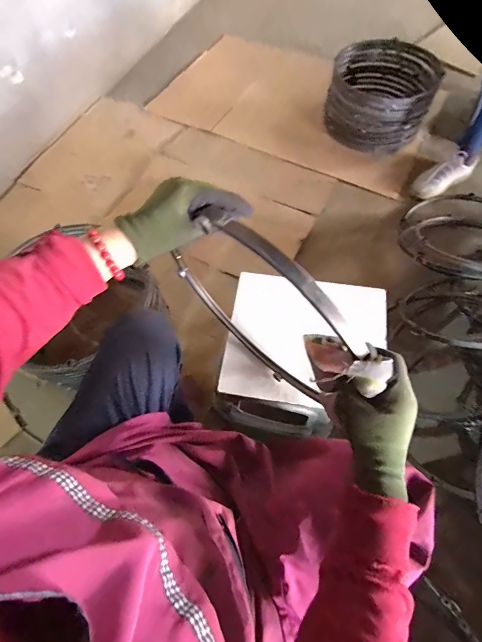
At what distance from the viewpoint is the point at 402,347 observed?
0.955 meters

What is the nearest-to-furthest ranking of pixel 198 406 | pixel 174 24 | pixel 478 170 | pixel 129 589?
pixel 129 589, pixel 198 406, pixel 478 170, pixel 174 24

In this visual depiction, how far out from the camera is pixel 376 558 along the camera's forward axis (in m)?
0.270

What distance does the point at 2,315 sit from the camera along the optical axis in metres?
0.294

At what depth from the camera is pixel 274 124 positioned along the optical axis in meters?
1.411

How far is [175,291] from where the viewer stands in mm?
1110

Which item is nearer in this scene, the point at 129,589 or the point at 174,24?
the point at 129,589

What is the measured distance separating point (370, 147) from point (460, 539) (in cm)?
133.9

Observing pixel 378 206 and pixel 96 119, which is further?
pixel 96 119

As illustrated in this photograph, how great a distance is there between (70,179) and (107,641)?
1.652 m

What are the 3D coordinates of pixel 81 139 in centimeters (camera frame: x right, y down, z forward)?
(-70.9, -80.5, 144.6)

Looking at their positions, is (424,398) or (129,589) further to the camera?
(424,398)

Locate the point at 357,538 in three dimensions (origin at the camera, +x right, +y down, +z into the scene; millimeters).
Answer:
(102, 192, 287)

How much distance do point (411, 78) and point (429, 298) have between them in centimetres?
93.4

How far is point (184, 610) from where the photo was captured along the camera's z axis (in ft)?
0.761

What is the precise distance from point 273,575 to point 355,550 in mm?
149

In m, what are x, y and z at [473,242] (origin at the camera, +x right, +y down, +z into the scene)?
(0.803, -0.270, 1.127)

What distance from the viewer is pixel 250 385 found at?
0.656 m

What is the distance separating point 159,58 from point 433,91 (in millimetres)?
1330

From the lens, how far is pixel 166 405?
1.813 feet

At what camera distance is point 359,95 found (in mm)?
1229

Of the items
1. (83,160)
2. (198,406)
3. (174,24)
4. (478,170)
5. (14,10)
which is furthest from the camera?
(174,24)

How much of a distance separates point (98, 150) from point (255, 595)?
1672 millimetres
